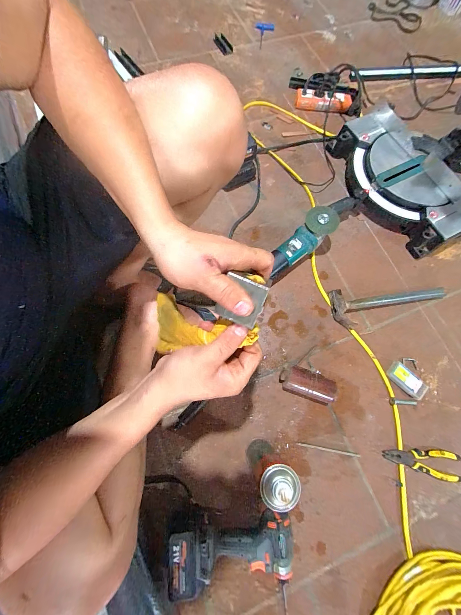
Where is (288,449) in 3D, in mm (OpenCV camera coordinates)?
(132, 326, 570)

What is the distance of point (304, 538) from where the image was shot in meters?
0.518

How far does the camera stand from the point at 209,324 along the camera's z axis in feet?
1.033

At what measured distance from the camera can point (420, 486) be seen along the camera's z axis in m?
0.559

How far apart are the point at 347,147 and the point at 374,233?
0.301m

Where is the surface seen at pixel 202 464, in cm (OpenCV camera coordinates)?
(-6.2, 34.8, 55.0)

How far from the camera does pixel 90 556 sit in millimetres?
321

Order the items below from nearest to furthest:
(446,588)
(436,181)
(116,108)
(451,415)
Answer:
(116,108) → (446,588) → (451,415) → (436,181)

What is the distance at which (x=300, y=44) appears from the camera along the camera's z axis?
1.040 m

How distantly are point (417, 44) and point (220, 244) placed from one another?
60.25 inches

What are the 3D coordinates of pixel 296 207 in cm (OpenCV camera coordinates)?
(20.6, -31.1, 76.9)

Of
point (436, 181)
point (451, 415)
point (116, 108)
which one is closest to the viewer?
point (116, 108)

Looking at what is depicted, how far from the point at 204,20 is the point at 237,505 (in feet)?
5.503

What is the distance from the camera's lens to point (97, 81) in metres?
0.237

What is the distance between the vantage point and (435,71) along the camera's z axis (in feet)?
3.318

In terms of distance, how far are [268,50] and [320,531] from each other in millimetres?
1587

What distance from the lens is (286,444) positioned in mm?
574

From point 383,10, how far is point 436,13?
0.895 ft

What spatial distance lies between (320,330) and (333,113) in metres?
0.810

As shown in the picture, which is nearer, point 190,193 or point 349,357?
point 190,193

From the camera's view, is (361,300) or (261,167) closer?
(361,300)

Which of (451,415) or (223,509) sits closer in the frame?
(223,509)

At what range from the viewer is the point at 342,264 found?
0.724m
